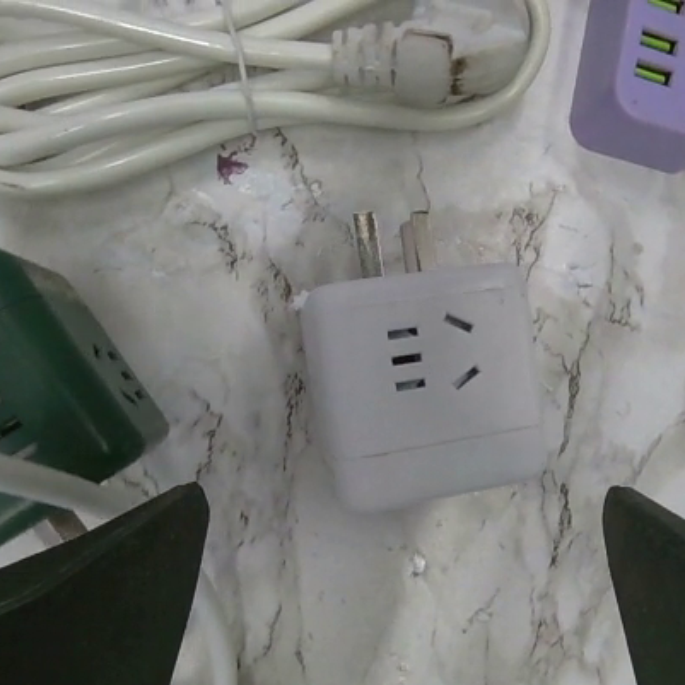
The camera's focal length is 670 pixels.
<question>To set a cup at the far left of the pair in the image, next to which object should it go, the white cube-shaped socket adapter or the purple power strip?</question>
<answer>the white cube-shaped socket adapter</answer>
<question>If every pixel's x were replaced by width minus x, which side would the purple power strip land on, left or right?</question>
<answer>left</answer>
